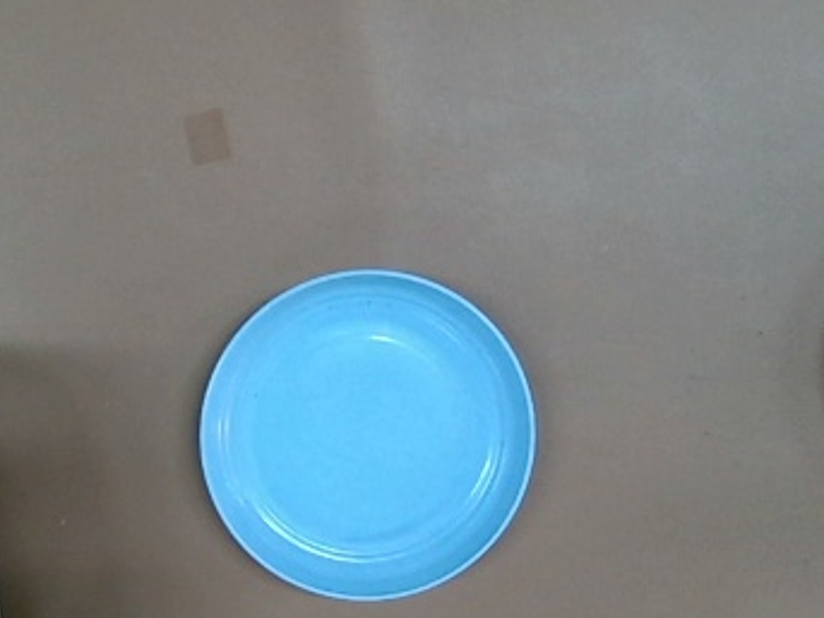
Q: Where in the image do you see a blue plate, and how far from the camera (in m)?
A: [368, 434], 0.570 metres
